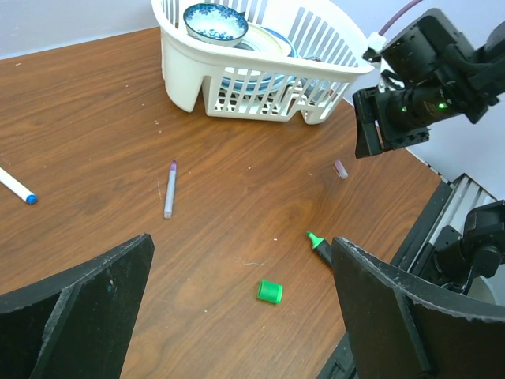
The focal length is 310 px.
gripper advance to level with the green cap at pixel 269,291 (inches): 3.7
gripper advance to level with the white pen at pixel 8,179 (inches): 7.9
the white pen at pixel 8,179 left/right of gripper: left
the green cap at pixel 269,291 left/right of gripper: right
